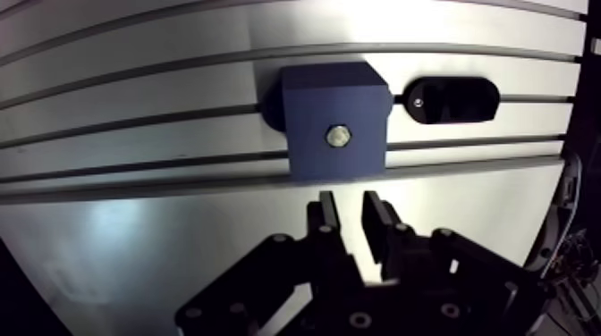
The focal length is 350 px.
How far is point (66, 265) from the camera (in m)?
0.409
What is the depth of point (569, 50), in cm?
26.4
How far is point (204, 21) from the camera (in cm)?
26.4
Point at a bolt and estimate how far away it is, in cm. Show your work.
Position in the image: (339, 132)
Opposite edges: (325, 136), (351, 136)
Apparent size = 351 − 325 = 26 px
Real size ≈ 1.8 cm
Depth = focal length × real size / apparent size = 350 × 1.8 / 26 = 24.2 cm
